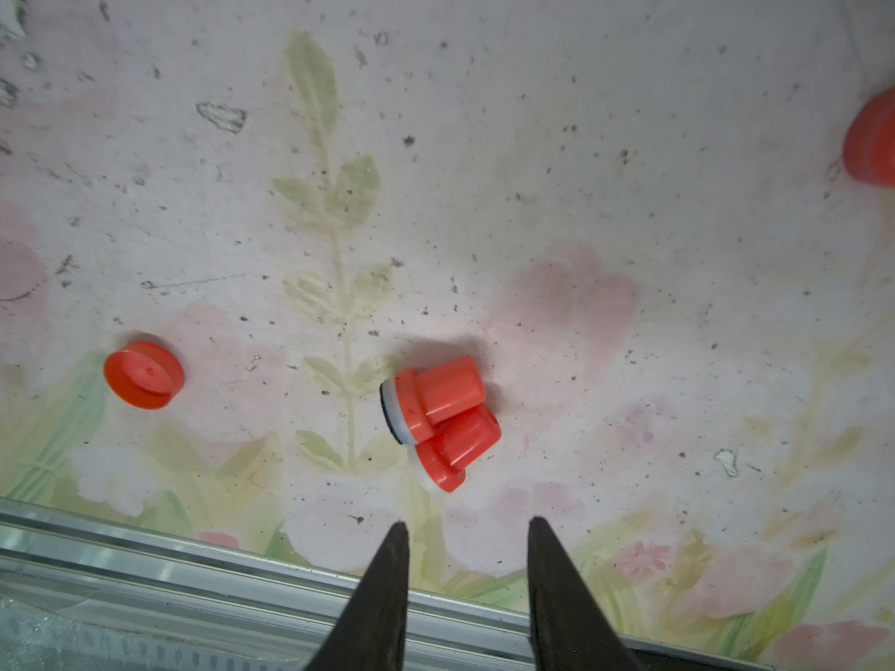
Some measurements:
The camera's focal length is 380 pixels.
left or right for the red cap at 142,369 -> Should be left.
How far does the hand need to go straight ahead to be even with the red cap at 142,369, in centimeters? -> Close to 6.7 cm.
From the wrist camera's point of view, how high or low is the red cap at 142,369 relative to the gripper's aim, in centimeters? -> Just 0.5 cm up.
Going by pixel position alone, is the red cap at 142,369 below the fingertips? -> No.
